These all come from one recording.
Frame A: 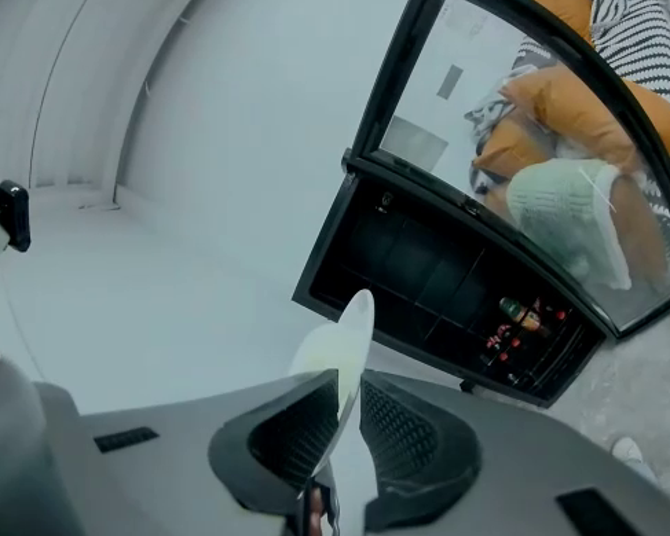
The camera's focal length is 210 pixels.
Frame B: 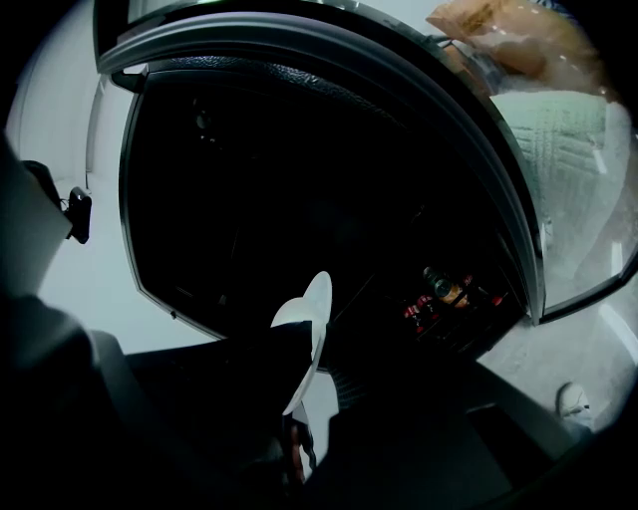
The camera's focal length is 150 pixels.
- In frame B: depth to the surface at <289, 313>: 14.3 centimeters
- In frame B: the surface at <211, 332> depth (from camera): 19.8 centimeters
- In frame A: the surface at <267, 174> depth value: 88.0 centimeters
